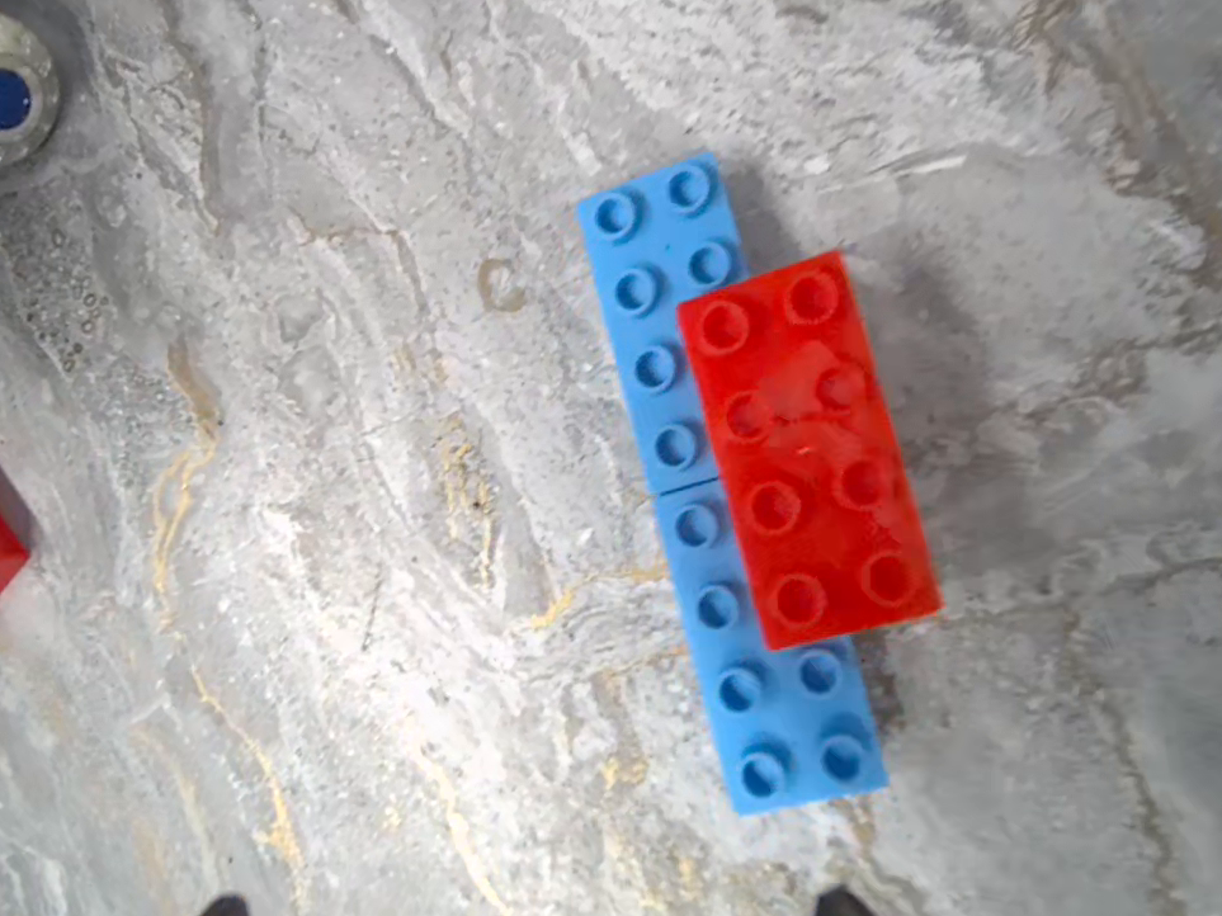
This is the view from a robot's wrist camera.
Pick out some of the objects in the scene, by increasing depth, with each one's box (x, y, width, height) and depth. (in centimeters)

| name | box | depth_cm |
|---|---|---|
| red toy brick | [676, 251, 264, 400] | 15.7 |
| blue toy brick | [655, 480, 233, 335] | 17.4 |
| blue toy brick | [577, 154, 168, 341] | 18.3 |

